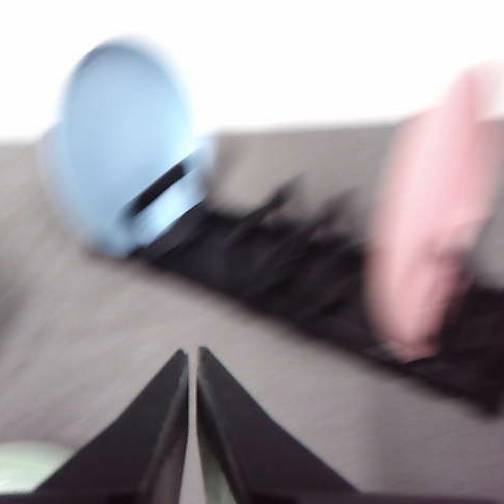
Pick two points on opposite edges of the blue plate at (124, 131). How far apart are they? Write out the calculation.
Real size ≈ 17.7 cm
Opposite edges: (67, 87), (178, 216)
Apparent size = √((178 − 67)² + (216 − 87)²) = 170 px
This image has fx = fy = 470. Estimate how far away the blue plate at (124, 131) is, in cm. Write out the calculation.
Depth = focal length × real size ÷ apparent size = 470 × 17.7 ÷ 170 = 48.9 cm
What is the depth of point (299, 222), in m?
0.503
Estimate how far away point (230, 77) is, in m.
0.670
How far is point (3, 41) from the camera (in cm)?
70.7
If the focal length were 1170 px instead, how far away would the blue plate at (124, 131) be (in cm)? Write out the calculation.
Depth = focal length × real size ÷ apparent size = 1170 × 17.7 ÷ 170 = 121.8 cm
